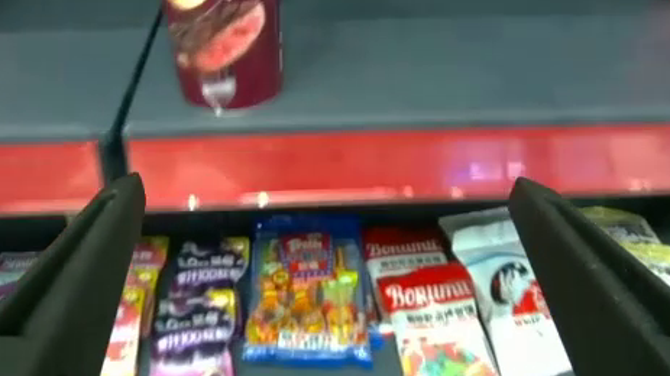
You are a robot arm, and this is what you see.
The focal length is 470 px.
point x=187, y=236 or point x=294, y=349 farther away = point x=187, y=236
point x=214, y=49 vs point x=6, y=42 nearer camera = point x=214, y=49
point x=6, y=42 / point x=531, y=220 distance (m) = 0.39
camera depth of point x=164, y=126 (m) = 0.27
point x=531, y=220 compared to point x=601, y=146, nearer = point x=531, y=220
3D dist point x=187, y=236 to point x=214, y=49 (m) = 0.51
